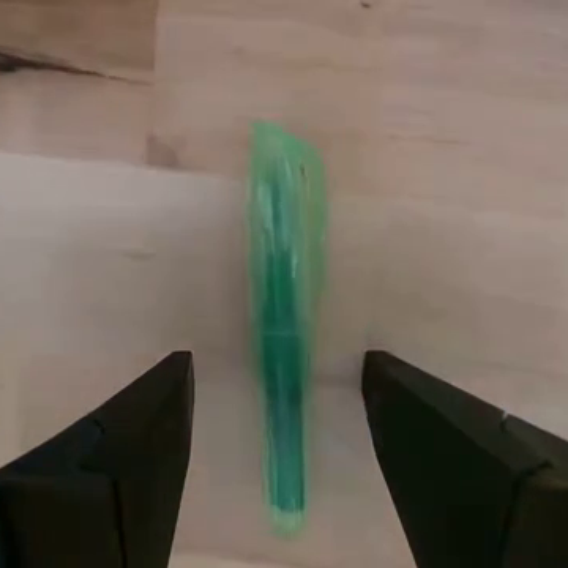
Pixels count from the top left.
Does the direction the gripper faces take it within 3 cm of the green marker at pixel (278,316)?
yes

